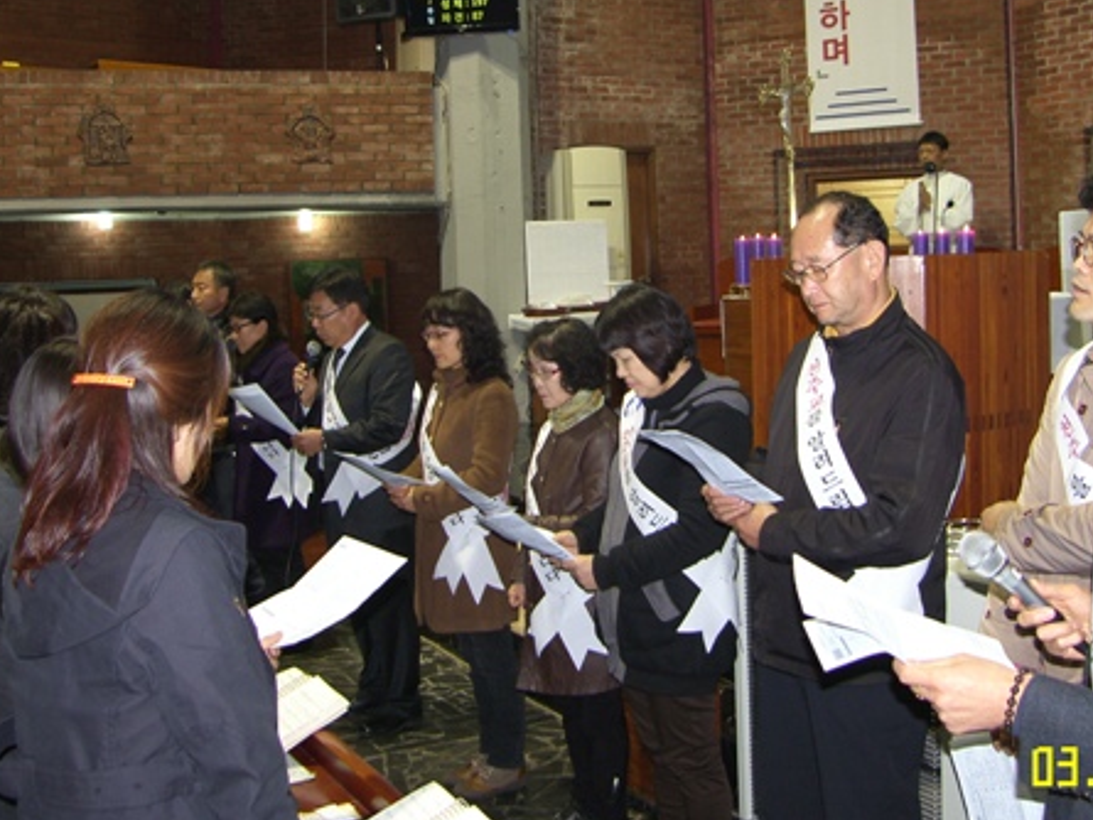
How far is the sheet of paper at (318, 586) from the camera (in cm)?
200.0
